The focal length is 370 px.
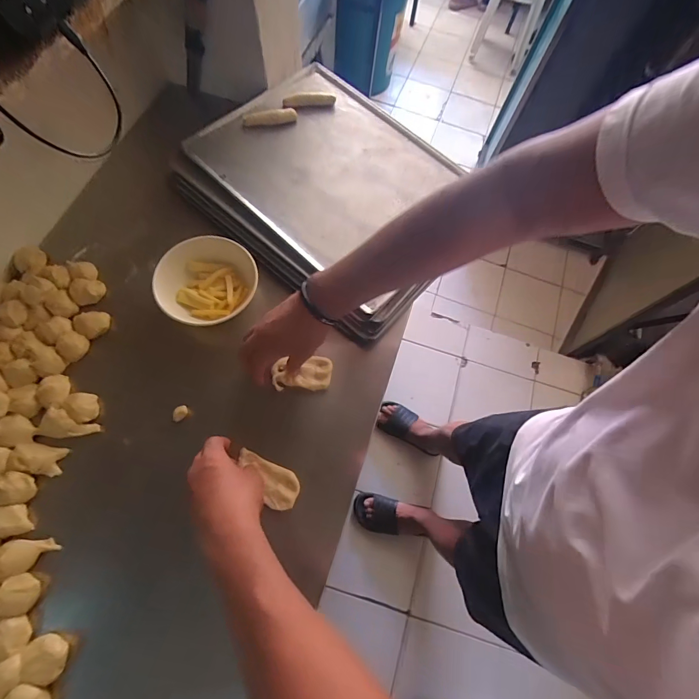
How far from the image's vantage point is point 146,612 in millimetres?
462

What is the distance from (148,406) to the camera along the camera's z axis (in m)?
0.53

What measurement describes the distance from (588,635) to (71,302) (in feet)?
2.36

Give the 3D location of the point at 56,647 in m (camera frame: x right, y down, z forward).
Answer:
(-0.323, 0.328, 0.407)

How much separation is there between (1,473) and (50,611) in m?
0.18

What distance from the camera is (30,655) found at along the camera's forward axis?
401 mm

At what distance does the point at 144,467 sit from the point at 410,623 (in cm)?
103.2

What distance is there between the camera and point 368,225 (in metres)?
0.60

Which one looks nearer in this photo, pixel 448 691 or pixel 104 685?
pixel 104 685

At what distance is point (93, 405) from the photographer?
0.51 m

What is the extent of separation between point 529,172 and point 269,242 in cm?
38.7

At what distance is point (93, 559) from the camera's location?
467 mm

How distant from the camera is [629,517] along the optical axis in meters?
0.26

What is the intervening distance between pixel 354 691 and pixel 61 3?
23.26 inches

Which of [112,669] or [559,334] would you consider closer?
[112,669]

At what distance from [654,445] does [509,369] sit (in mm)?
1292

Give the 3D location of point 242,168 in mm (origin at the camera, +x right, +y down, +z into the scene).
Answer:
(-178, -302, 617)

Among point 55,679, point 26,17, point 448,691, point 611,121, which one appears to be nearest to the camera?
point 611,121

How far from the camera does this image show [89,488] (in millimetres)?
488

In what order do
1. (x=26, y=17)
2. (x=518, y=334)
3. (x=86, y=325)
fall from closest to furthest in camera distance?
(x=26, y=17), (x=86, y=325), (x=518, y=334)

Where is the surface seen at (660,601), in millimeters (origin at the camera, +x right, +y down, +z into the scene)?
(177, 144, 210)

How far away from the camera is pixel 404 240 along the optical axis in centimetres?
40.2
